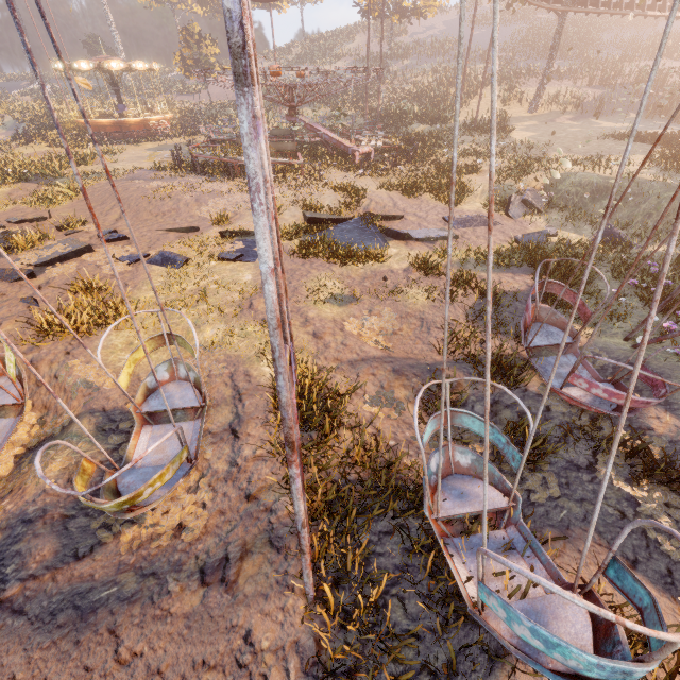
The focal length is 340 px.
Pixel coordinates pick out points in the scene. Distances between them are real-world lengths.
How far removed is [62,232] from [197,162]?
22.9 feet

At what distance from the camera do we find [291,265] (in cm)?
896

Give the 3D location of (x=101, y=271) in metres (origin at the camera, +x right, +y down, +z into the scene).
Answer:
(-6.17, -1.77, 8.79)

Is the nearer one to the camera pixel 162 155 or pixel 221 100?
pixel 162 155

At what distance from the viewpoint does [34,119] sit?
33.5 m

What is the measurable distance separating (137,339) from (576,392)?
24.6ft

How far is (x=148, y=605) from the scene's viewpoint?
3.36 m

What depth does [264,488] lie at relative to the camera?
4.12m

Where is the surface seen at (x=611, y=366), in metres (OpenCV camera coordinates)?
(4.62, 0.44, 5.78)

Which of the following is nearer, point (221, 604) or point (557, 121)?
point (221, 604)

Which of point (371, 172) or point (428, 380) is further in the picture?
point (371, 172)

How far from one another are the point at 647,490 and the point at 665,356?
9.67 feet

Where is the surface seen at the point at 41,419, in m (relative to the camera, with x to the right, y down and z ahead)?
(-4.97, 1.32, 5.67)

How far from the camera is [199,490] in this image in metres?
4.32

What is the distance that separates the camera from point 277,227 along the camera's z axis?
11.2 ft

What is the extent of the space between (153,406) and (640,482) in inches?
253

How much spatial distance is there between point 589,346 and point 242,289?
7.03m

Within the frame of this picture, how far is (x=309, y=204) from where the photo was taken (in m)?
12.1

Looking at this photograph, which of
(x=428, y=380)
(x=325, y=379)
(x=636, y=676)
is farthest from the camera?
(x=428, y=380)

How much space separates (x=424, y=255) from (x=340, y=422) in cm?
576

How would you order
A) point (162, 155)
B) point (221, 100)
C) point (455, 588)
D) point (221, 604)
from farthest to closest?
point (221, 100) > point (162, 155) > point (221, 604) > point (455, 588)

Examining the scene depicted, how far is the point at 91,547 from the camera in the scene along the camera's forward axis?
3.79 metres

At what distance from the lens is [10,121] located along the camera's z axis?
35.2m
